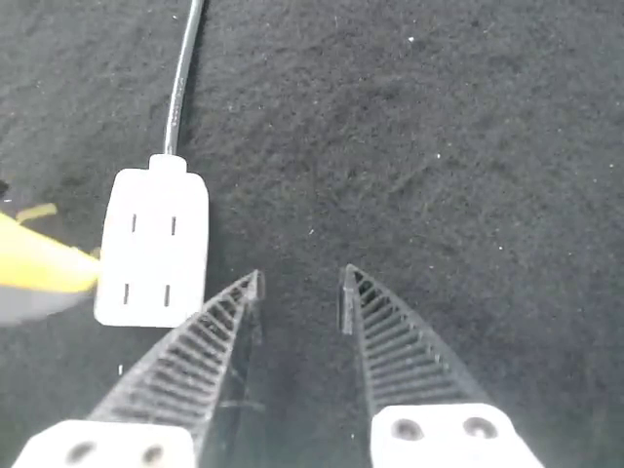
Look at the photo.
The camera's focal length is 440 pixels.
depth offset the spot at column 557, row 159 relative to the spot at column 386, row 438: 85 mm
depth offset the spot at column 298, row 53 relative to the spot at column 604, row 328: 26 mm
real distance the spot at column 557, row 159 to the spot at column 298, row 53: 100 mm
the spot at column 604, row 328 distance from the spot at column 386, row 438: 111 mm
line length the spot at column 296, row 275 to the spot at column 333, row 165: 41 mm
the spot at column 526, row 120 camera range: 157 mm
